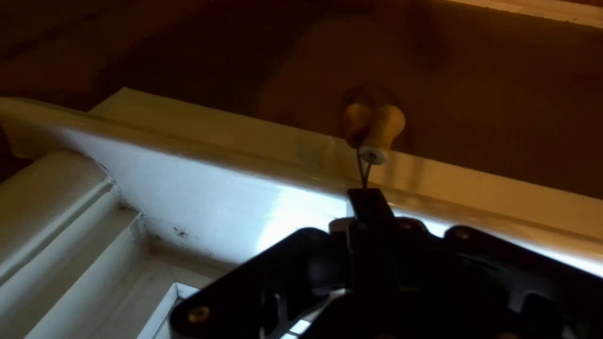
Give me the depth of the surface at column 23, row 271. (in cm) A rough figure will do. 16 cm
how far away is the surface at column 87, row 267 from the camera in this shot
(in cm) A rough figure will do. 19 cm
For this image, determine the depth of the surface at column 588, row 268. (in cm) A rough figure will do. 17 cm
does the camera sit more than 10 cm from the surface at column 497, row 204 yep
Please determine how far apart the surface at column 588, row 268 and the surface at column 286, row 145 are. (in cm) A rough figure will do. 17 cm
how far apart the surface at column 175, row 215 and the surface at column 76, row 314
(in cm) A rough figure will do. 7 cm
How far do you reckon the surface at column 23, row 271 is from the surface at column 87, row 267? (in cm) A rough figure will do. 3 cm
